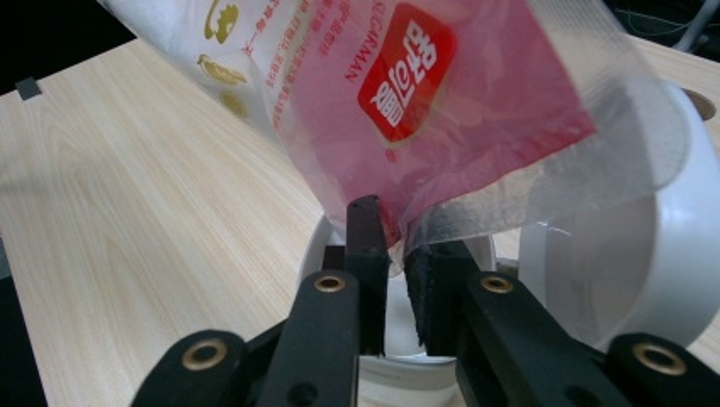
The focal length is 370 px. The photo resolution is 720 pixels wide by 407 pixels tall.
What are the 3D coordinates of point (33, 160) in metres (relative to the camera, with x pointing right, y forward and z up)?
(-0.323, 0.363, 0.042)

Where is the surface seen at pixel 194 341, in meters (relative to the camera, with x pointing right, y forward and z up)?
(-0.027, 0.060, -0.023)

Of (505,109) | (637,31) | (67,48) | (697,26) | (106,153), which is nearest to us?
(505,109)

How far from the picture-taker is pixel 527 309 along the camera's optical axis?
0.065m

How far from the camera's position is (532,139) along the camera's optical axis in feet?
0.210

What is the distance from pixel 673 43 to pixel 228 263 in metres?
1.775

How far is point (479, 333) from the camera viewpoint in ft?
0.214

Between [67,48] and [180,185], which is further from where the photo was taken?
[67,48]

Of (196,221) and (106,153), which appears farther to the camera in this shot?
(106,153)

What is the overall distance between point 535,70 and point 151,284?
0.286 m

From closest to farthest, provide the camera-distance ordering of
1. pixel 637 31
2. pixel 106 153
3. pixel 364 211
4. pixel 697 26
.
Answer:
pixel 364 211
pixel 106 153
pixel 697 26
pixel 637 31

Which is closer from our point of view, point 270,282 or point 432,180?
point 432,180

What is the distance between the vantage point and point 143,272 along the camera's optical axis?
0.900ft

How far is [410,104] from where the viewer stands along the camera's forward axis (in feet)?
0.266

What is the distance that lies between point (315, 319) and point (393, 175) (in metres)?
0.045

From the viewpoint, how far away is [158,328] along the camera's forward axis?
0.247m

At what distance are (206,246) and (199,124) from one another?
0.493 ft

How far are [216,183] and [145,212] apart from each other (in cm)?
6.2

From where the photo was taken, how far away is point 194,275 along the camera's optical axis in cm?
26.9

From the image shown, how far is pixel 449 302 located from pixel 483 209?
21 millimetres

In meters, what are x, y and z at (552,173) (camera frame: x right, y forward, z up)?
(0.034, 0.064, 0.005)

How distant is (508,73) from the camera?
0.062 m

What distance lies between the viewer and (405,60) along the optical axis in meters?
0.077
